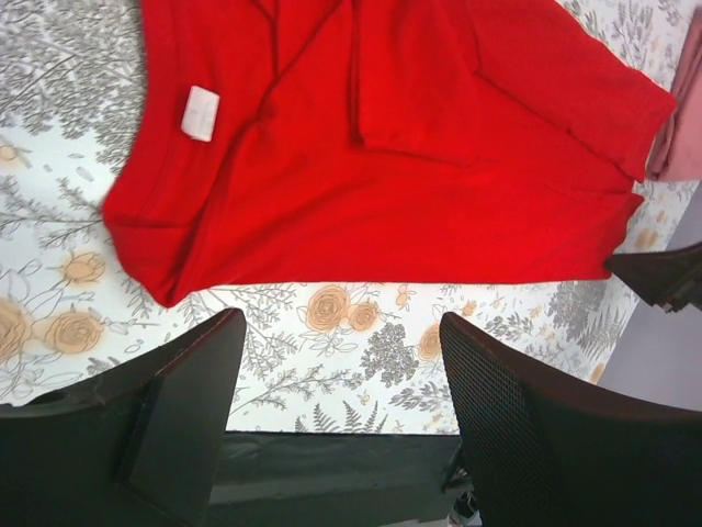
Query: If the red cloth at (464, 142) had to be moved to sit on the centre marker, should it go left or right?
Result: left
Query: Suppose you trimmed away the right half of the picture. Would most of the red cloth at (464, 142) remain?
Result: no
